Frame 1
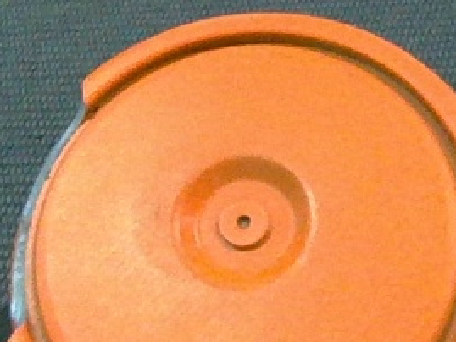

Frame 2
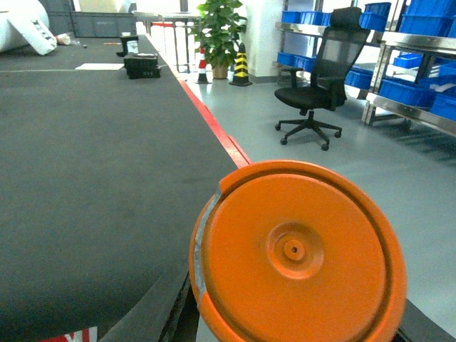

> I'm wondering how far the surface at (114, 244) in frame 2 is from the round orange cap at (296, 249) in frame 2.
It comes to 38.8 centimeters.
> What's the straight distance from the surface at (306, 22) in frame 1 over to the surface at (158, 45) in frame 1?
Close to 1.7 centimeters.
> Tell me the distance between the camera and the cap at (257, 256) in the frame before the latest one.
Its depth is about 6.9 centimeters.
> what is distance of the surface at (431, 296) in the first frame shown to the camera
6.6 centimeters.
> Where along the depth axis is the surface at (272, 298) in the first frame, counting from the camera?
The camera is 6.7 centimeters from the surface at (272, 298) in the first frame.
